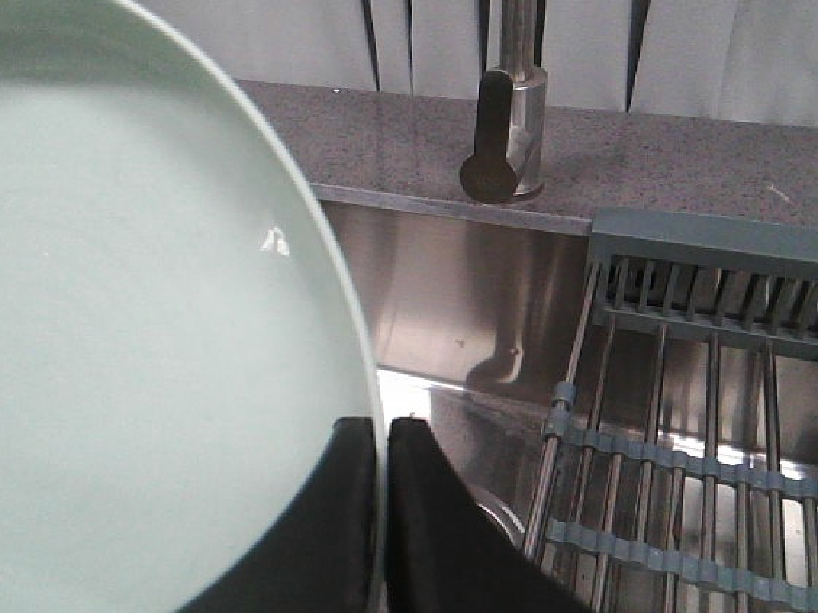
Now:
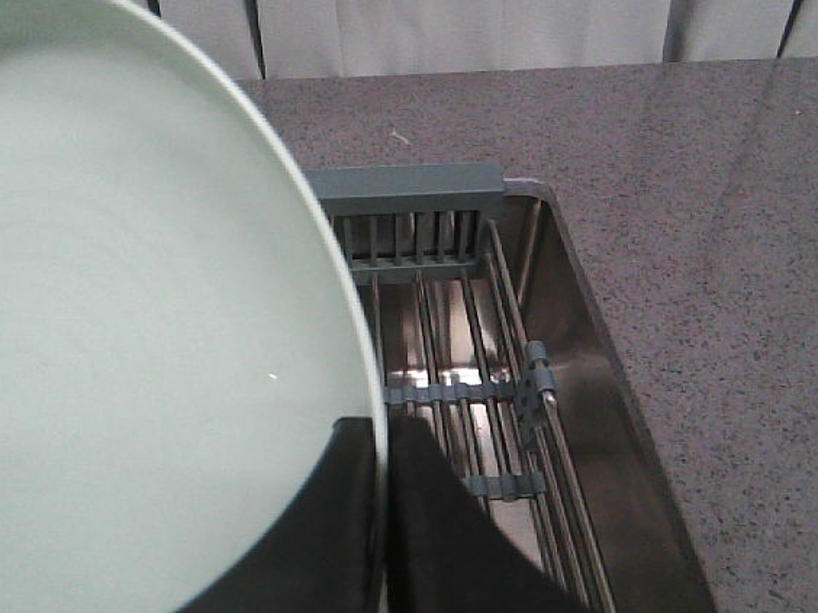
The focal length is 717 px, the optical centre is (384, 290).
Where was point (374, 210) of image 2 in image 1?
[736, 267]
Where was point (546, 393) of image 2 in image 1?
out of view
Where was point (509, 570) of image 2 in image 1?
on the gripper
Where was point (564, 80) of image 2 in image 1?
out of view
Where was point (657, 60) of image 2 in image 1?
out of view
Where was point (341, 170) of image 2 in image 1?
[705, 217]
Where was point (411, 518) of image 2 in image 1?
on the gripper
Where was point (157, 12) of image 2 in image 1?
[539, 37]
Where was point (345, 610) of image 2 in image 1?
on the gripper
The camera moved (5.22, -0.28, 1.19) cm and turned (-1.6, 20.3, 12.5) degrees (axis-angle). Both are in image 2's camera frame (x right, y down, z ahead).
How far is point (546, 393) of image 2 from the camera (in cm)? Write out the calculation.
In image 1: out of view, so can't triangulate
Depth ≈ 40.3 cm
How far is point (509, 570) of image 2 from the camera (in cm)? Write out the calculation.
In image 1: it moves with the camera, so can't triangulate
Depth ≈ 7.4 cm
